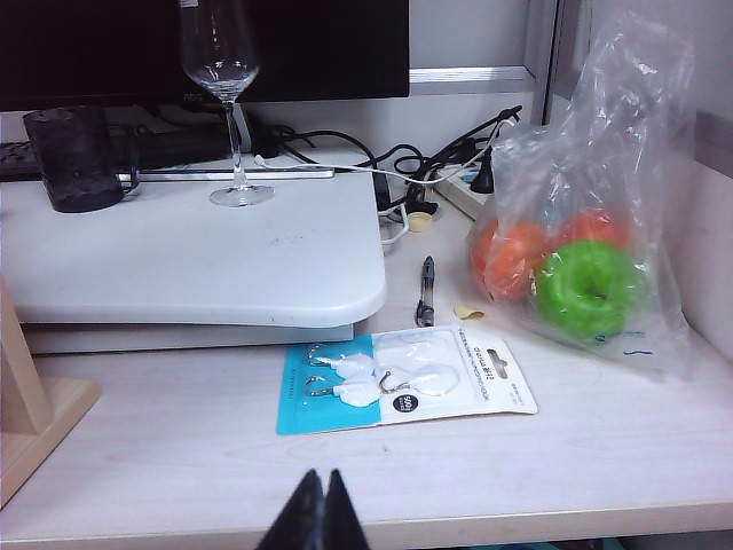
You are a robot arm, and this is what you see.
Any idea how far the point at column 449, row 524 is from the point at column 691, row 476? In mm, please.
=> I'd say 149mm.
How far is the white raised platform @ column 195, row 258 from the point at column 45, row 265? In mm, please.
=> Around 127mm, point to point.
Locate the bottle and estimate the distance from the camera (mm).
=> This image doesn't seem to have a bottle in it.
Give the pixel coordinates of the pen.
=> column 424, row 291
